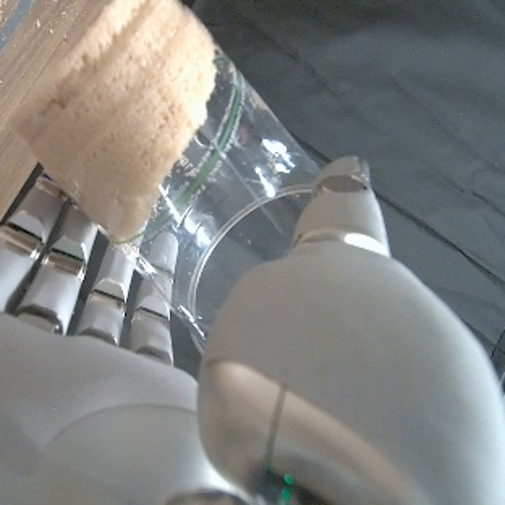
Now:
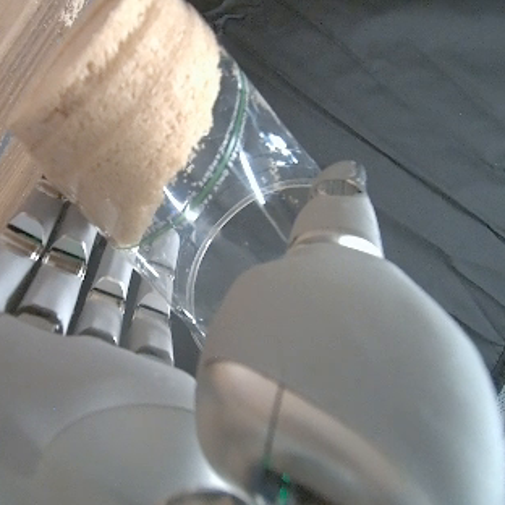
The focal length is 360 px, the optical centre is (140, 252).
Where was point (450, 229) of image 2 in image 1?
[423, 254]
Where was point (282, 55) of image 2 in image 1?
[247, 76]
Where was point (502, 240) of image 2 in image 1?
[475, 265]
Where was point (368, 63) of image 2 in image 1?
[335, 85]
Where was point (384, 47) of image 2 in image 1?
[350, 69]
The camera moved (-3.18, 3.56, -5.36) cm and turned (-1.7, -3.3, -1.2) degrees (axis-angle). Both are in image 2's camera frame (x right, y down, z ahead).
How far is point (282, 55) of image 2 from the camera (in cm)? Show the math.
Same point in image 1: (247, 76)
Lens distortion: small, but non-square pixels can throw off triangulation
Depth ~ 62.4 cm
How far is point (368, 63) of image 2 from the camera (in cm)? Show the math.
Same point in image 1: (335, 85)
Lens distortion: small, but non-square pixels can throw off triangulation
Depth ~ 63.4 cm
